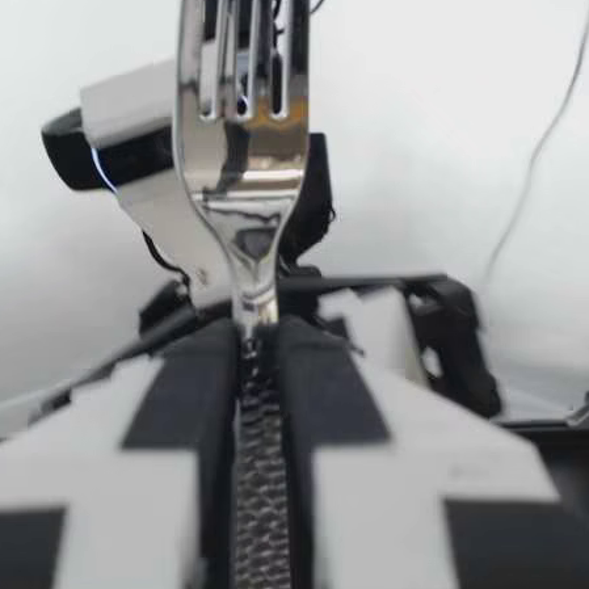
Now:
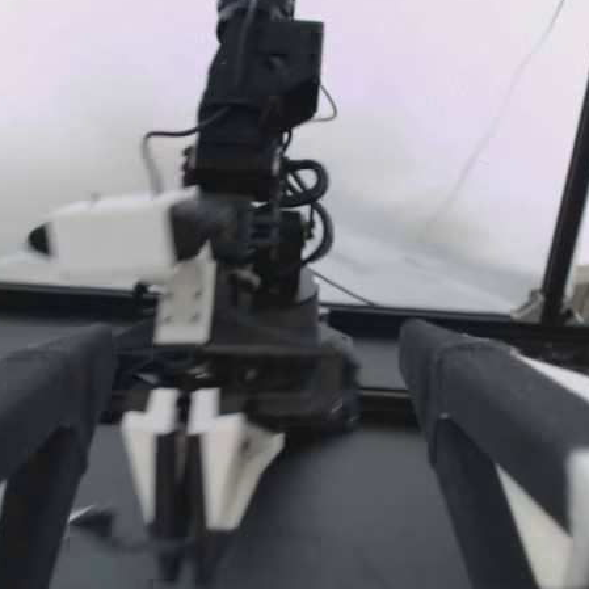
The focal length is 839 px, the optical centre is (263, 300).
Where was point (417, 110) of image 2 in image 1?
[431, 200]
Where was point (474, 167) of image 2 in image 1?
[503, 256]
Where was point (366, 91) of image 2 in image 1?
[371, 185]
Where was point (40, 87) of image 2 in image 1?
[7, 219]
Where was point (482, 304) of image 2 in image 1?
[532, 411]
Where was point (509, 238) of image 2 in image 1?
[553, 331]
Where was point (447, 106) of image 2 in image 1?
[465, 193]
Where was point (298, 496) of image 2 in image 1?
out of view
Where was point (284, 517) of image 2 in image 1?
out of view
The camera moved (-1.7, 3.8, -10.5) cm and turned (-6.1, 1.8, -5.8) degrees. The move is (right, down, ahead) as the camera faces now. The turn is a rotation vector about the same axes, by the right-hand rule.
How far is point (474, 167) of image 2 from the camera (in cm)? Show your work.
Same point in image 1: (503, 256)
Lens distortion: small
Without the rotation = (503, 256) rotated by (6.1, -1.8, 5.8) degrees = (485, 190)
Parallax in y = 190 − 167 = 23 px
Pixels from centre = 190 − 300 = -110 px
Depth = (focal length × move down − pixels from centre × move ahead) ÷ parallax = (839 × 3.8 − (-110) × (-10.5)) ÷ 23 = (3188.2 − 1155) ÷ 23 = 2033.2 ÷ 23 = 88.4 cm
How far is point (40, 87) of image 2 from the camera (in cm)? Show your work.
Same point in image 1: (7, 219)
Lens distortion: small
Without the rotation = (7, 219) rotated by (6.1, -1.8, 5.8) degrees = (-13, 99)
Parallax in x = -13 − 40 = -53 px
Pixels from centre = -13 − 263 = -276 px
Depth = (focal length × move right − pixels from centre × move ahead) ÷ parallax = (839 × (-1.7) − (-276) × (-10.5)) ÷ (-53) = (-1426.3 − 2898) ÷ (-53) = -4324.3 ÷ (-53) = 81.6 cm
